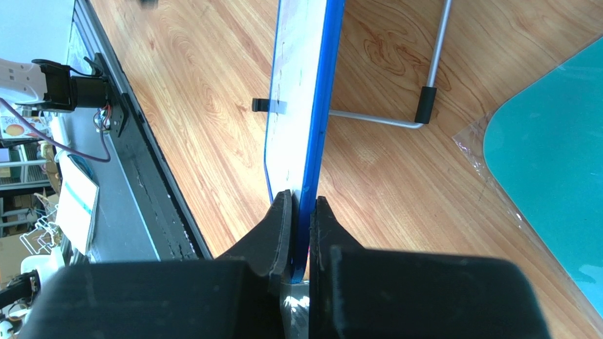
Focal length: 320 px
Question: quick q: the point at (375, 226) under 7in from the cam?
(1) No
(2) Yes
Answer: (1)

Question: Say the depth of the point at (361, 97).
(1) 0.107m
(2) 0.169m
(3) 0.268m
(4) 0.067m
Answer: (3)

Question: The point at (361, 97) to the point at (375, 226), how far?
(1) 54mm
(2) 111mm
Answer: (2)

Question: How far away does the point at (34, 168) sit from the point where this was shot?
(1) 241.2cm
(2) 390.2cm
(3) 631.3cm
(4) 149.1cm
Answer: (2)

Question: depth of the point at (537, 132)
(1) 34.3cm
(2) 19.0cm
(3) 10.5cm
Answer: (2)

